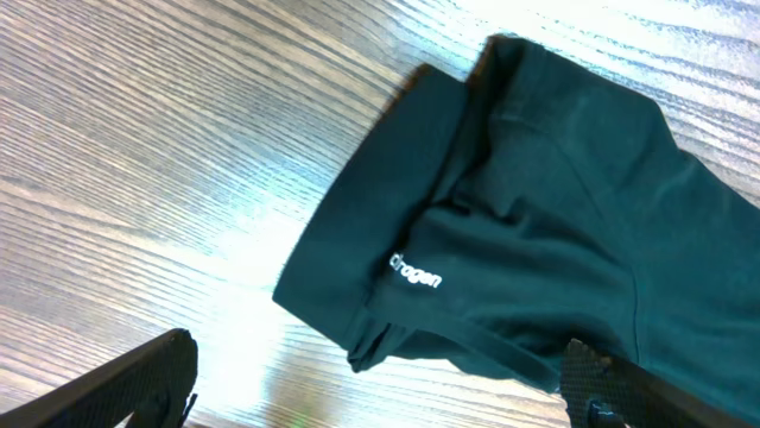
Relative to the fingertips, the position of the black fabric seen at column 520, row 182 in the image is higher.
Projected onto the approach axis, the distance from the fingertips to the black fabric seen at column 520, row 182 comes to 11.8 centimetres.
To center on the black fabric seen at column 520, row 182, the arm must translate right.
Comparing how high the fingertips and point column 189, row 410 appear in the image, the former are higher.
